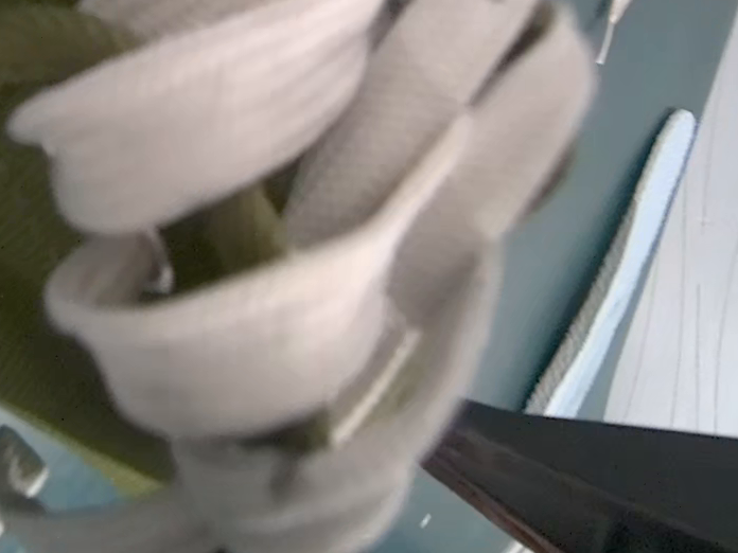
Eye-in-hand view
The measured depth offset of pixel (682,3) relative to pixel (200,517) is 35 cm.
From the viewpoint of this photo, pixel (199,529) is 8 cm away.
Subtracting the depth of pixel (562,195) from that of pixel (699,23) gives 9 cm.
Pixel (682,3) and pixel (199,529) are 43 cm apart.
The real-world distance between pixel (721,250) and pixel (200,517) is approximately 63 cm.
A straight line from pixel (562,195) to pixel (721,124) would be 30 cm long.
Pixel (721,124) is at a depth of 61 cm.
